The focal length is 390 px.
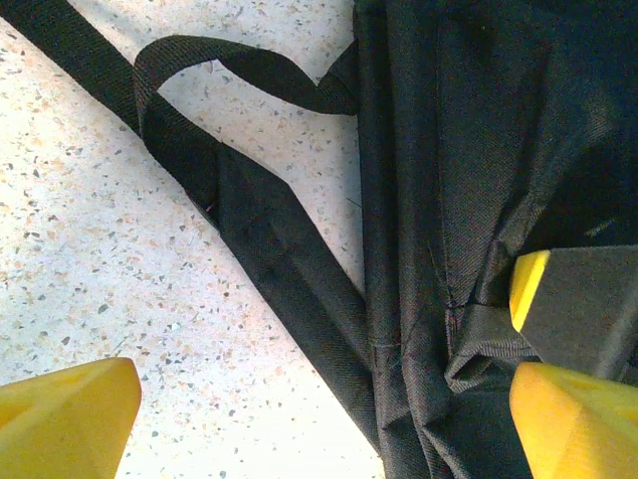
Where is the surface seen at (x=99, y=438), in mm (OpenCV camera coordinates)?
(-45, 41, 80)

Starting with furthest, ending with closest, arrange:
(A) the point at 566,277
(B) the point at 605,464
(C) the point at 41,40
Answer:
(C) the point at 41,40 → (A) the point at 566,277 → (B) the point at 605,464

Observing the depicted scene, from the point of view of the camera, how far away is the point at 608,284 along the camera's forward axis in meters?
0.128

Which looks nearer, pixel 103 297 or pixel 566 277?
pixel 566 277

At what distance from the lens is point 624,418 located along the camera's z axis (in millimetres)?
67

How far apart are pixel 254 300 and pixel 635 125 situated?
19.1 centimetres

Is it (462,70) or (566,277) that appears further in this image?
(462,70)

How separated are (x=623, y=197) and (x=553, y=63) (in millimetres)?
69

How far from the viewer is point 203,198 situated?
18.1 cm

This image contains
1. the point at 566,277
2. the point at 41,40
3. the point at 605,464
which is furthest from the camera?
the point at 41,40

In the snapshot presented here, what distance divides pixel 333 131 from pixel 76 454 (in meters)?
0.185

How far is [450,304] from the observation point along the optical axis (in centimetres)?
18.2

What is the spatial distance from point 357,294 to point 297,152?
8.3cm

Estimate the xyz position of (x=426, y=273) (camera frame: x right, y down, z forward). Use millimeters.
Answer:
(50, 16, 181)

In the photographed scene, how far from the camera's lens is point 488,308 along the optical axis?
0.176m

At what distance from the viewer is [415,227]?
0.180 metres

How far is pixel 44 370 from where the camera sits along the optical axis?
0.162 meters

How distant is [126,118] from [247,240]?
0.256 ft

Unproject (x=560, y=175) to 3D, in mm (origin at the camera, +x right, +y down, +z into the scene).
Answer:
(102, -27, 164)

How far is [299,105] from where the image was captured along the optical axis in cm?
20.9

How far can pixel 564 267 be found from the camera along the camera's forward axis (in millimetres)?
143

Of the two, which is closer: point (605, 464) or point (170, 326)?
point (605, 464)

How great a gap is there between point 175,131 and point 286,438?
160 millimetres
